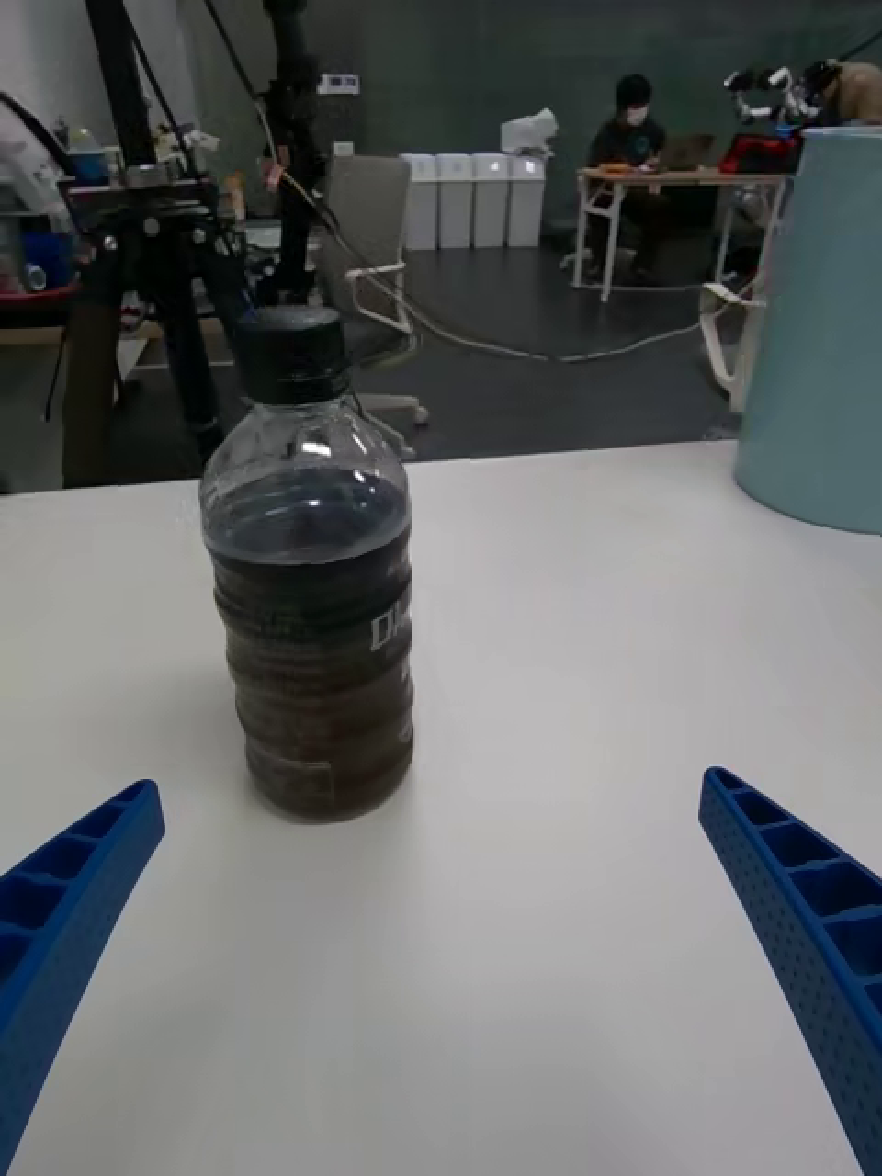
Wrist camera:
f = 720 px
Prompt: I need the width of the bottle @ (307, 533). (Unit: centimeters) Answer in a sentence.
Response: Side to side, the width of the bottle @ (307, 533) is about 6.2 cm.

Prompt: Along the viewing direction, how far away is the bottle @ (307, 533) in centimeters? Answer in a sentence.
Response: Along the camera's viewing axis, the bottle @ (307, 533) is 21.2 cm out.

